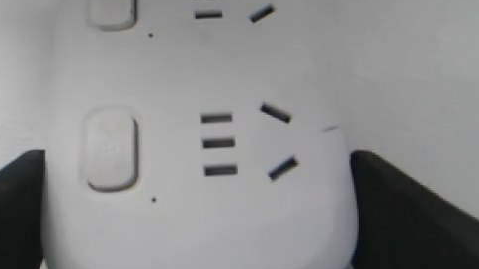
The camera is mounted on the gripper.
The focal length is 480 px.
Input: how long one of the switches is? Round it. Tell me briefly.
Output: It comes to about 2 centimeters.
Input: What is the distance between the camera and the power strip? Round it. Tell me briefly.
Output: 10 centimeters from the camera.
